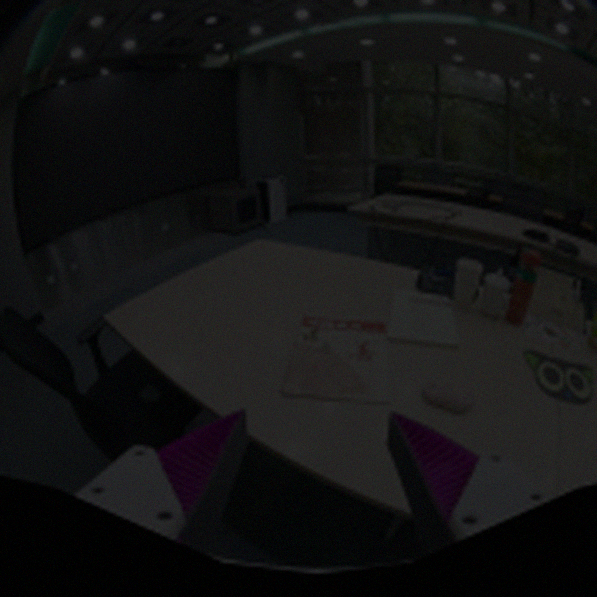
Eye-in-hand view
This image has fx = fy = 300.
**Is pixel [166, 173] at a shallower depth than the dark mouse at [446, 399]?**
No.

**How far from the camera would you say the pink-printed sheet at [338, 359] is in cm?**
Approx. 63 centimeters.

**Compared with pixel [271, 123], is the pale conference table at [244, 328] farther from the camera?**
No.

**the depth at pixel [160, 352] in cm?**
Approx. 69 centimeters.

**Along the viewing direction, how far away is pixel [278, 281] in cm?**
Approx. 101 centimeters.

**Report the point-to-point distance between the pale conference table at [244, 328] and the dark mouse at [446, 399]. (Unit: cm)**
Approx. 52 centimeters.

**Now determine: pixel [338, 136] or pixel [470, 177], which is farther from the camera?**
Pixel [338, 136].

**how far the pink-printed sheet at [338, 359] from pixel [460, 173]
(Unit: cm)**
Approx. 499 centimeters.

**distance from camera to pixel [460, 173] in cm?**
Approx. 418 centimeters.

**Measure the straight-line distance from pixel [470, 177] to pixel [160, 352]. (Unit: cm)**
Approx. 523 centimeters.

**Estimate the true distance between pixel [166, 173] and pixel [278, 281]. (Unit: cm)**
Approx. 347 centimeters.

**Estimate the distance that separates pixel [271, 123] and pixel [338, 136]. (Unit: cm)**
Approx. 130 centimeters.

